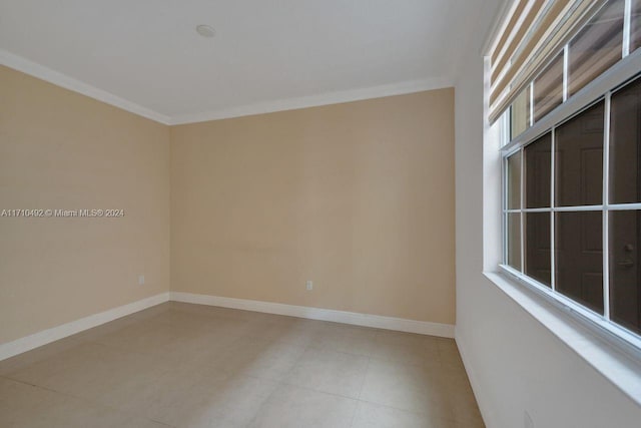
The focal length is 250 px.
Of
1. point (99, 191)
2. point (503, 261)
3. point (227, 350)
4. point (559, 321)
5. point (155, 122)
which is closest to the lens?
point (559, 321)

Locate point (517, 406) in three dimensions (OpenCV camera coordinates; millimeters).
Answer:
(889, 868, 1128)

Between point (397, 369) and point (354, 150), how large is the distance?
2221 mm

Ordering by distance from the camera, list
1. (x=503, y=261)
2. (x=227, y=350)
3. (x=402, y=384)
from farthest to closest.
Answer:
(x=227, y=350) > (x=402, y=384) > (x=503, y=261)

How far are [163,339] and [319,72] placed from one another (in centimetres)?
320

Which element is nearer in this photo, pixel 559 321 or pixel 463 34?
pixel 559 321

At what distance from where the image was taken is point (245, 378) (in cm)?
200

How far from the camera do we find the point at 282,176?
3.23 m

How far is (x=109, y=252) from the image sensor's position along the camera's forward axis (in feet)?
10.2

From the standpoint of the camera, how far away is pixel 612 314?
771mm

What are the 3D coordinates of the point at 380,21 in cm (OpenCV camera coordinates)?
(45, -145, 188)

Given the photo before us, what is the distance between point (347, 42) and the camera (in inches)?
83.0

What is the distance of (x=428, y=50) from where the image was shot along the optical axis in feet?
7.24

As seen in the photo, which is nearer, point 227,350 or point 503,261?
point 503,261

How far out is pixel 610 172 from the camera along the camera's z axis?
79 centimetres

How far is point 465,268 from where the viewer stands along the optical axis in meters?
2.18

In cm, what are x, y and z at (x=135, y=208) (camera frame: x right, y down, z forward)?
(-252, -7, 340)

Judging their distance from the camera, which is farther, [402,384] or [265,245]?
[265,245]

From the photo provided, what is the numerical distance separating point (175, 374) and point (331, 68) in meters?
3.07

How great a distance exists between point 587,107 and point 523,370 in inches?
41.6

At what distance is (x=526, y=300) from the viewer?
3.69 ft

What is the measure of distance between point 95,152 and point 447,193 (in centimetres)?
404

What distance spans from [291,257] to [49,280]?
8.21 ft
